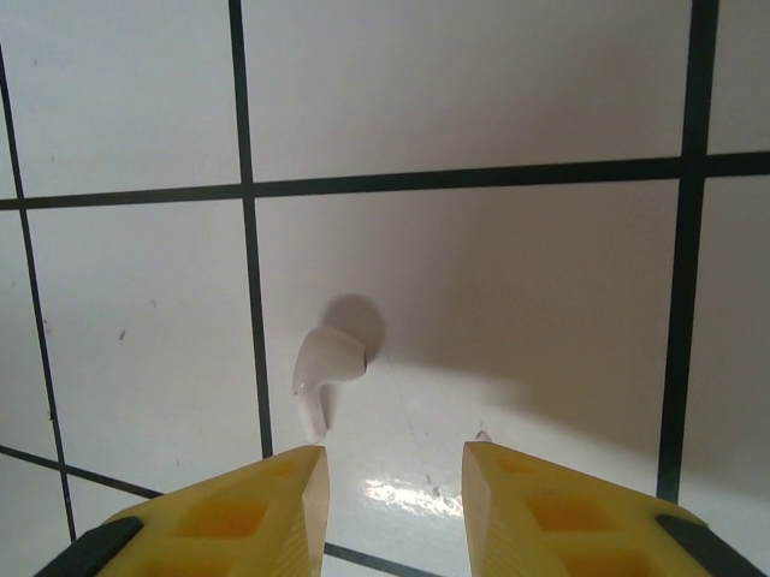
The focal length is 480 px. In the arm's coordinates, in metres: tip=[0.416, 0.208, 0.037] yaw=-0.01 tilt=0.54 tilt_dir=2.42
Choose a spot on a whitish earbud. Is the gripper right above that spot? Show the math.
Whitish earbud: at (332, 357)
Spot straight below the gripper: (433, 426)
Gap right in the image ≈ -0.027 m
Gap up in the image ≈ 0.015 m
Image right, in the arm's axes = (cos(yaw), sin(yaw)) = (cos(-0.01), sin(-0.01)) = (1.000, -0.010)
Image up, in the arm's axes = (-sin(yaw), cos(yaw)) = (0.010, 1.000)
Move = gap right * image right + gap up * image up = -0.027 * (1.000, -0.010) + 0.015 * (0.010, 1.000) = (-0.027, 0.015) m
Goal = tip + move = (0.416, 0.208) + (-0.027, 0.015) = (0.389, 0.223) m
Distance to move = sqrt((-0.027)^2 + 0.015^2) = 0.031 m
Lined up (within 0.02 m)? 0.031 >= 0.02, so no
